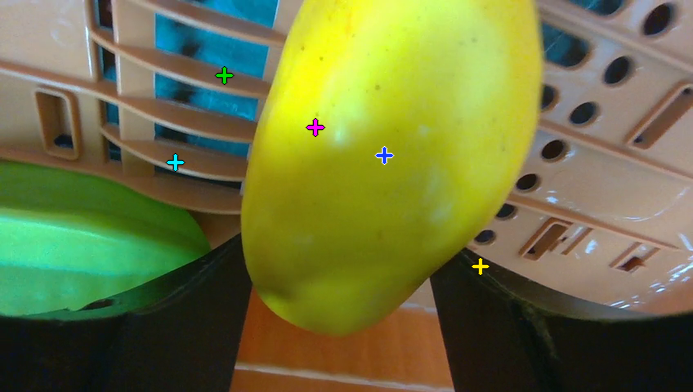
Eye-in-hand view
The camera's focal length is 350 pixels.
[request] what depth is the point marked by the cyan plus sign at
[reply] 12.4 cm from the camera.
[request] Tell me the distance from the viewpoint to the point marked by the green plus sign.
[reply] Around 11.1 cm.
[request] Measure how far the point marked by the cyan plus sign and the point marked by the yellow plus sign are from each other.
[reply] That's roughly 10.6 cm.
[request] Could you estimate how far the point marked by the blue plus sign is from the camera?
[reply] Maybe 8.5 cm.
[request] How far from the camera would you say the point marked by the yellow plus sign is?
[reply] 10.1 cm, roughly.
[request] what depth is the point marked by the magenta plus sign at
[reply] Depth: 8.4 cm.
